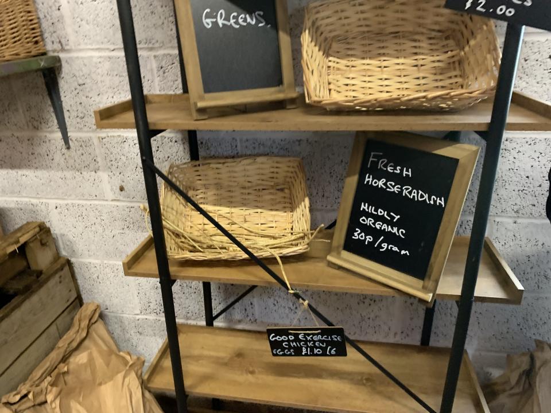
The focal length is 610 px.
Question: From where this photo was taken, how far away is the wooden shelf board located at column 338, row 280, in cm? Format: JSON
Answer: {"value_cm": 149}

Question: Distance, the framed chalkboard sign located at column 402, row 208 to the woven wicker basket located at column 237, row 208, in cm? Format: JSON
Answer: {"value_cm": 46}

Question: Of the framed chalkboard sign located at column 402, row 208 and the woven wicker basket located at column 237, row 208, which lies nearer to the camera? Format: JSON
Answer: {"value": "framed chalkboard sign"}

